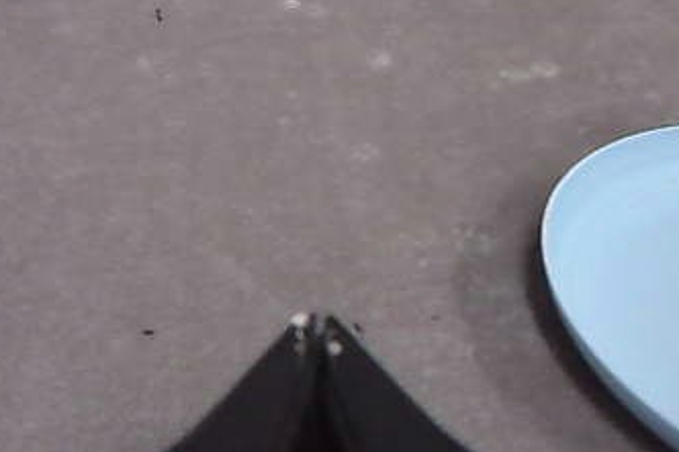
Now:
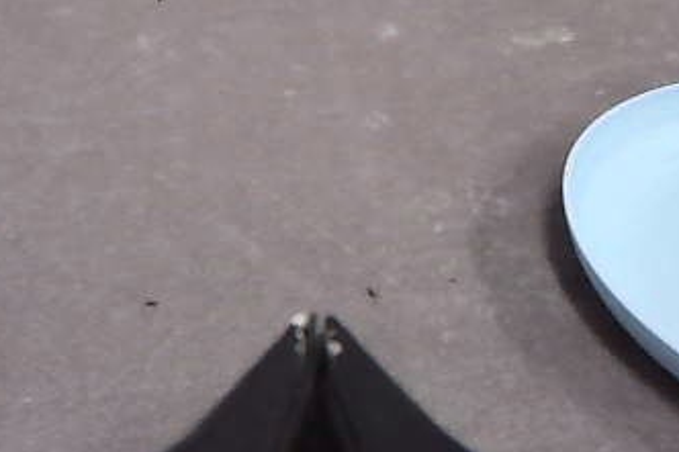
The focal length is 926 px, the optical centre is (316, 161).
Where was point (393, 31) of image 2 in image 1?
[386, 61]
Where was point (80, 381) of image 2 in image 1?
[81, 408]
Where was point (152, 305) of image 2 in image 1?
[149, 334]
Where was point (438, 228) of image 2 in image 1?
[423, 264]
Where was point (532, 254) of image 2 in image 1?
[512, 293]
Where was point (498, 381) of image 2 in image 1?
[474, 419]
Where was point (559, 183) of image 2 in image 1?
[539, 222]
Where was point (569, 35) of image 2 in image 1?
[554, 70]
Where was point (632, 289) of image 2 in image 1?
[604, 332]
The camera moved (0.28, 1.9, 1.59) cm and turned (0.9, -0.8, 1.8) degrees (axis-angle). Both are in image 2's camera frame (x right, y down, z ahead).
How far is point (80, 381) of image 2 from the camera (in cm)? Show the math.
Same point in image 1: (81, 408)
Lens distortion: small
With the camera's turn undone = (81, 408) rotated by (-0.9, 0.8, -1.8) degrees = (102, 430)
Disparity in y = 430 − 381 = 49 px
Pixels from centre = 430 − 161 = 269 px
Depth = (focal length × move down − pixels from centre × move ahead) ÷ disparity = (926 × 1.9 − 269 × 1.59) ÷ 49 = (1759.4 − 427.71) ÷ 49 = 1331.69 ÷ 49 = 27.2 cm
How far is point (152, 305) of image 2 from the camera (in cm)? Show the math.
Same point in image 1: (149, 334)
Lens distortion: small
With the camera's turn undone = (149, 334) rotated by (-0.9, 0.8, -1.8) degrees = (168, 354)
Disparity in y = 354 − 305 = 49 px
Pixels from centre = 354 − 161 = 193 px
Depth = (focal length × move down − pixels from centre × move ahead) ÷ disparity = (926 × 1.9 − 193 × 1.59) ÷ 49 = (1759.4 − 306.87) ÷ 49 = 1452.53 ÷ 49 = 29.6 cm
